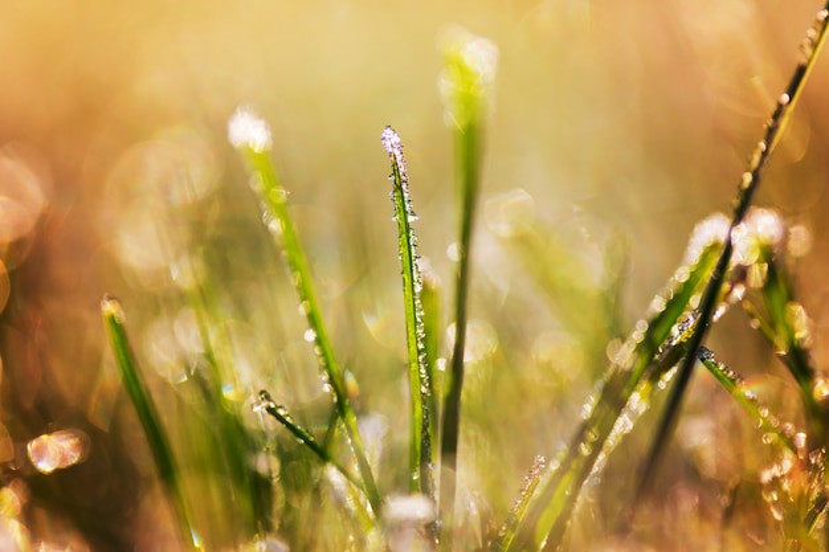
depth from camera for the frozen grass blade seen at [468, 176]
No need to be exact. 118 mm.
